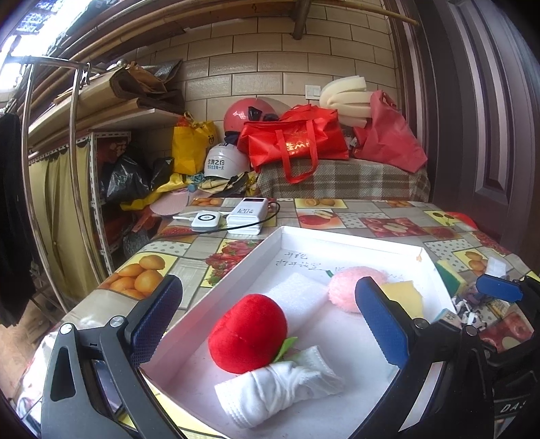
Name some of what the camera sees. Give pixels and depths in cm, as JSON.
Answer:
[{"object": "yellow sponge", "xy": [403, 297], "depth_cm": 16.1}, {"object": "white tray", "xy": [342, 237], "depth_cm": 31.4}, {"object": "white foam block", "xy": [298, 297], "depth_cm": 21.2}, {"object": "red plush apple", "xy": [248, 332], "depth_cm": 12.5}, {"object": "pink puff", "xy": [349, 291], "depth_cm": 19.8}, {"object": "rolled white cloth", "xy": [277, 387], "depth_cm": 10.4}]

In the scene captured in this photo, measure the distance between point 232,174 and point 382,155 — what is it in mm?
619

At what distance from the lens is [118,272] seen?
26.1 centimetres

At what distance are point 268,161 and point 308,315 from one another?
62.3 cm

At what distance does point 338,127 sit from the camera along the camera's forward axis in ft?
2.397

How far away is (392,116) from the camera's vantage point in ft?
2.171

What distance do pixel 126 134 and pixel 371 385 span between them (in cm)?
127.0

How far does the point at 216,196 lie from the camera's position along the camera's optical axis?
2.663 feet

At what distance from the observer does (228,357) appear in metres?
0.119

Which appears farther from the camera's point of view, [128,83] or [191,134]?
[191,134]

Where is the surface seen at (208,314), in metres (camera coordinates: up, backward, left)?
(-0.092, -0.184, 0.060)

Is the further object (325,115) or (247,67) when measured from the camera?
(247,67)

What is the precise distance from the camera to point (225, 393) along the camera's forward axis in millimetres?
101

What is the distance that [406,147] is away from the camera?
2.140 feet

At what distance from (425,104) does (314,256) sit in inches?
36.94

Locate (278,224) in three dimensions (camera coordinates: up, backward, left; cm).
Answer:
(-1.1, -47.6, -1.8)

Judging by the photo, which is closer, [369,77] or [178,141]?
[178,141]

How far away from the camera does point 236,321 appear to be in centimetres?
13.2
